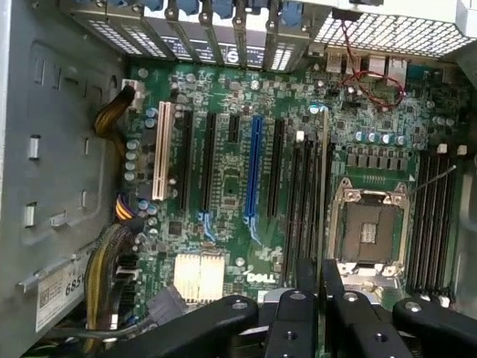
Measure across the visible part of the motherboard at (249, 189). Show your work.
Actual size ~ 30.4 cm
Opposite edges: (122, 189), (440, 189)
Size in pixels = 440 - 122 = 318 px
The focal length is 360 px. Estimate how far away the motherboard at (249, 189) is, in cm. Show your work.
Distance = focal length * actual size / size in pixels = 360 * 30.4 / 318 = 34.4 cm
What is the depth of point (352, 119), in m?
0.345
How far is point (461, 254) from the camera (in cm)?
35.9
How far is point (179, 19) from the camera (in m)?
0.220
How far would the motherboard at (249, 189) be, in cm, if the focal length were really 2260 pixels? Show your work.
Distance = focal length * actual size / size in pixels = 2260 * 30.4 / 318 = 216.1 cm
